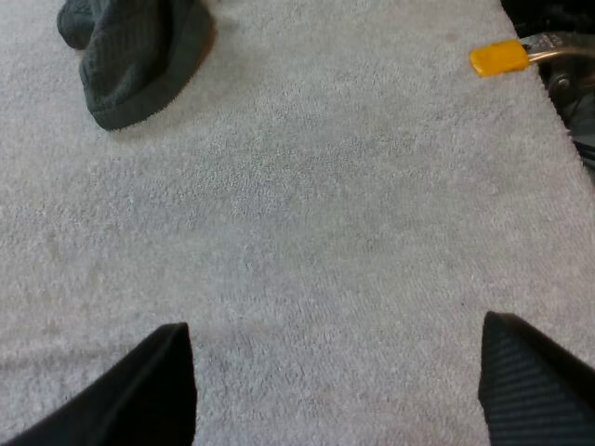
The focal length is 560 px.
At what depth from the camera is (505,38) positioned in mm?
360

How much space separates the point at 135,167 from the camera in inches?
13.50

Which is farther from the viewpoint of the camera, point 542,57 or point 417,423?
point 542,57

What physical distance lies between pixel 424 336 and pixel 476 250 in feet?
0.163

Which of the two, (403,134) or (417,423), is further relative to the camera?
(403,134)

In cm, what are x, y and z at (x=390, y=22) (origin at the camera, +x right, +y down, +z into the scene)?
(5.9, -14.1, 38.5)

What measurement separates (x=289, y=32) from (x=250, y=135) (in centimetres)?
10.6

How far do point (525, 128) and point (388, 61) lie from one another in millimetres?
103

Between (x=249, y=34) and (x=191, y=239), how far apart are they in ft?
0.597

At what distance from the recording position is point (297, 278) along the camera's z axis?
0.888 feet

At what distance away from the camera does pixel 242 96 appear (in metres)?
0.364

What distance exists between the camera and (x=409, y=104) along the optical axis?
0.330 metres

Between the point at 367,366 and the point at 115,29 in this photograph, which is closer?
the point at 367,366

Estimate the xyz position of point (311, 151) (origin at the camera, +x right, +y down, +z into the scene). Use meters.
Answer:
(0.004, -0.045, 0.320)

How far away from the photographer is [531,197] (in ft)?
0.890

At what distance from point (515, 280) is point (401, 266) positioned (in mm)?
49

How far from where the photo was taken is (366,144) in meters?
0.317

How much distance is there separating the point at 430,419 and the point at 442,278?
6.4 centimetres

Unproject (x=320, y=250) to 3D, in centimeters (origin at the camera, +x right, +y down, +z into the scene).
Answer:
(0.8, 0.9, 27.8)

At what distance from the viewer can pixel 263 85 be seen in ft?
1.206

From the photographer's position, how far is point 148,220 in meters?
0.315
